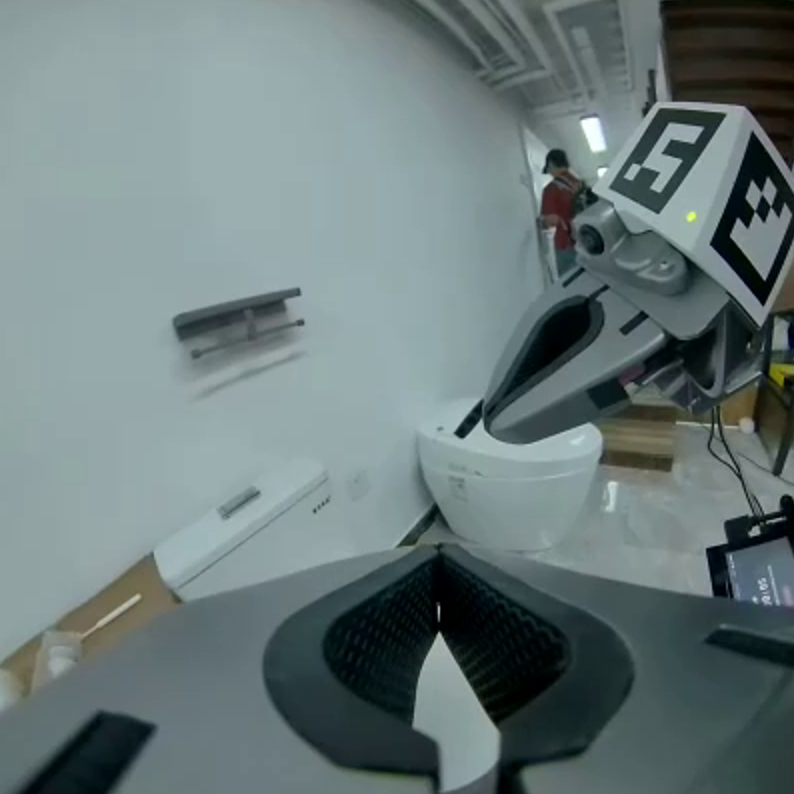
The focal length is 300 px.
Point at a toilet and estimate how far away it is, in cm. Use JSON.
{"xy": [501, 495], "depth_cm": 99.5}
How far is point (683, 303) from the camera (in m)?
0.102
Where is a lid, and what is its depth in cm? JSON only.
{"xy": [247, 513], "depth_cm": 47.7}
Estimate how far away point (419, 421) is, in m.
1.254
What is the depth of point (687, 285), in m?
0.102
